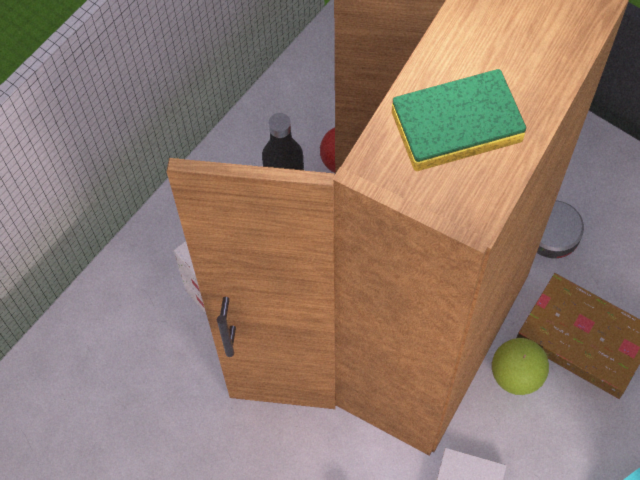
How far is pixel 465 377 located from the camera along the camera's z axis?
1.516 metres

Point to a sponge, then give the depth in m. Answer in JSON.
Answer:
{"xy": [458, 119], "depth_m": 1.056}

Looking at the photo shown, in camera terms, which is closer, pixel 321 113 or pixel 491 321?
pixel 491 321

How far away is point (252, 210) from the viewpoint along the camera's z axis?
1120mm

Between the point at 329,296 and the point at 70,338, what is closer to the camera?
the point at 329,296

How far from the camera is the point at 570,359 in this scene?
166.9 centimetres

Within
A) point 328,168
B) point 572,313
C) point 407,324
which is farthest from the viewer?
point 328,168

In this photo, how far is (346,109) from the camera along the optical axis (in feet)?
4.946

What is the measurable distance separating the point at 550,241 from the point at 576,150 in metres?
0.188

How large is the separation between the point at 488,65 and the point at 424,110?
94 mm

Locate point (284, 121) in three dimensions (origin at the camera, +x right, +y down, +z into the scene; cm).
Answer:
(-4.9, -16.3, 161.2)

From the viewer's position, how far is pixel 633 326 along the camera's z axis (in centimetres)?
168.9

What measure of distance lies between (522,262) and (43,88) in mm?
667

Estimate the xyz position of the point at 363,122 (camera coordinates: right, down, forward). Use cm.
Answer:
(5.7, -15.3, 153.1)

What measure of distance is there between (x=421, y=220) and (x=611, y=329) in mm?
740

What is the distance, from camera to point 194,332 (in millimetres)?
1729

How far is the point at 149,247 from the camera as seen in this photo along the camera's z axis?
1.789 metres

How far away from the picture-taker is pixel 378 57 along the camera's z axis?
1392mm
